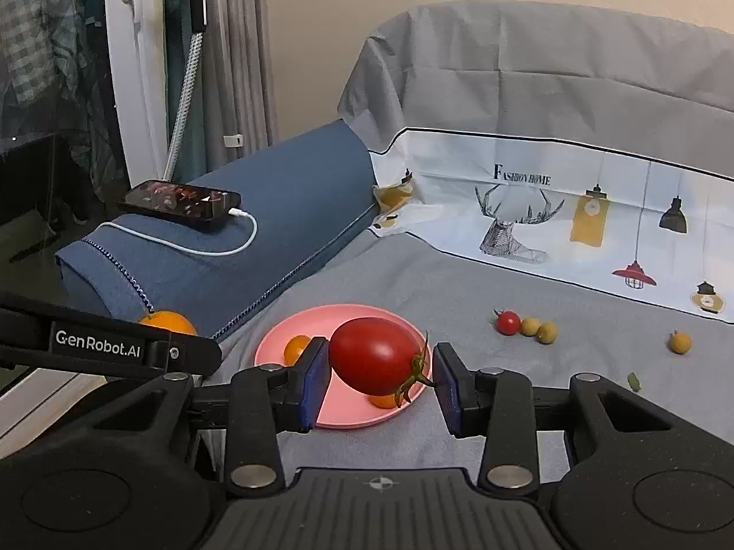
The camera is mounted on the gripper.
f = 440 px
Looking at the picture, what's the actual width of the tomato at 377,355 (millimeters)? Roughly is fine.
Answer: ~30 millimetres
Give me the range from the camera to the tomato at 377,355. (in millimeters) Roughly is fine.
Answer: ~128 millimetres
